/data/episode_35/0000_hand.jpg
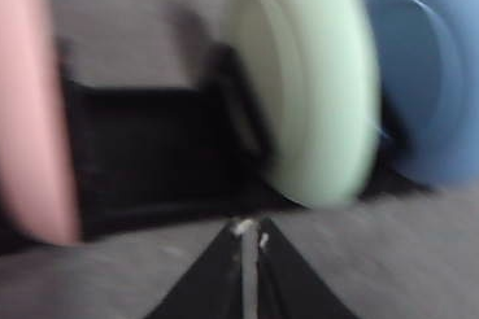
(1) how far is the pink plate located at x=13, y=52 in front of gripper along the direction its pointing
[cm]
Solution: 11.6
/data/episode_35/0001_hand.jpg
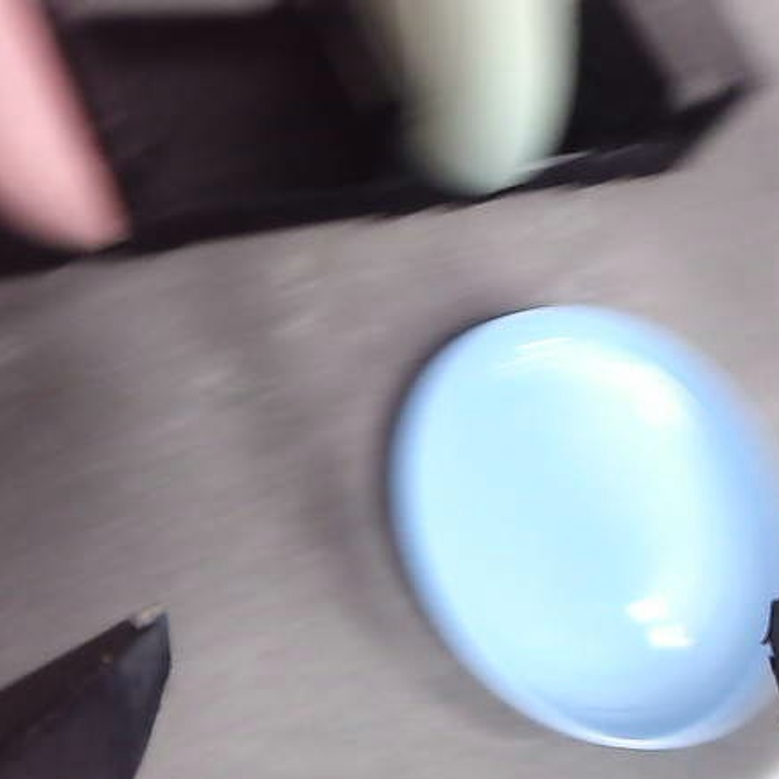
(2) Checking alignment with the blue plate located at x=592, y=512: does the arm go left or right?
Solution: right
